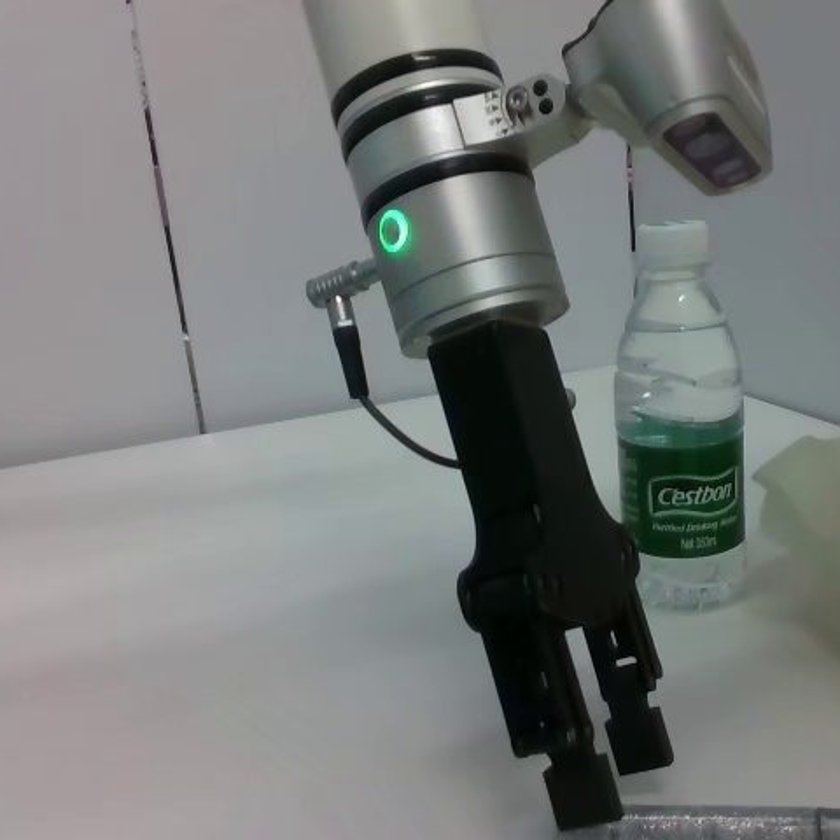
- What's the span of the bottle along its longest direction? Report lengths in cm.
- 17.4 cm
- Let's figure out how wide the bottle is. Report lengths in cm.
- 5.6 cm
- Say the depth of the bottle. Report lengths in cm.
- 46.3 cm
- Now find how far the fruit plate at 837,490 is from the bottle at 678,385. Report lengths in cm.
- 12.2 cm
